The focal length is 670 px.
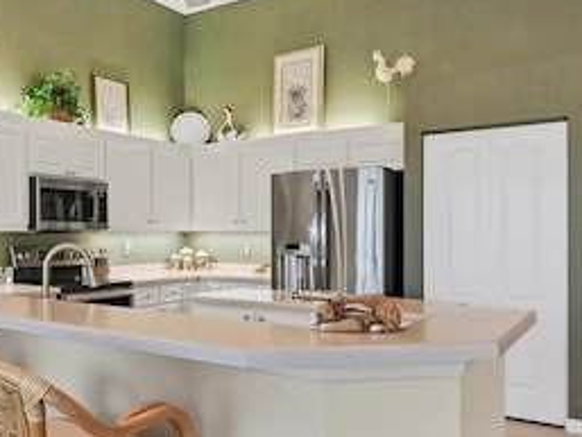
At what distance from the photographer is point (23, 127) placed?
461cm

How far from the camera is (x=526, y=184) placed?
4964 mm

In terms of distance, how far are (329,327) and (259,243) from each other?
4.70 meters

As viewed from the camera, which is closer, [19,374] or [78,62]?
[19,374]

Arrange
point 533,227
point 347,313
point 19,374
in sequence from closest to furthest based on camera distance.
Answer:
point 19,374 → point 347,313 → point 533,227

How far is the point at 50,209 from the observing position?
15.5 feet

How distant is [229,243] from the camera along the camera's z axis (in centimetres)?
652

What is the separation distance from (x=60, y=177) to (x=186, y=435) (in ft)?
12.2

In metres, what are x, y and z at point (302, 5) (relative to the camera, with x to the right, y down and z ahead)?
(0.06, -1.95, 6.32)

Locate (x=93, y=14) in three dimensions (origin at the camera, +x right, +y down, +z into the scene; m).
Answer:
(-1.77, -1.82, 5.79)

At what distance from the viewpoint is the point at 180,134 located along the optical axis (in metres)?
6.52

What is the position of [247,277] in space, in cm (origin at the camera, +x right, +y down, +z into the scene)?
(-41, 52, 583)

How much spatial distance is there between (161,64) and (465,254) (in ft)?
11.3

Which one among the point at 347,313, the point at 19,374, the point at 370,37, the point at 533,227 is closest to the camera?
the point at 19,374

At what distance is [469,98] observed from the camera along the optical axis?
5095 millimetres

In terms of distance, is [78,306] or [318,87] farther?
[318,87]

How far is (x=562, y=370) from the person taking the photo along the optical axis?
482 centimetres

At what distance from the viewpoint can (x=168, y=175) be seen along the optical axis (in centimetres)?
612

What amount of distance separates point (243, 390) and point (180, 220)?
4685 mm

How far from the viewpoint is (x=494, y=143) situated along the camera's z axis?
505 cm

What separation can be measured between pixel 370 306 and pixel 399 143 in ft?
12.7

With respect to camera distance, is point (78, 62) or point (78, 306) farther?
point (78, 62)

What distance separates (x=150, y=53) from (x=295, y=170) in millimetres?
2073
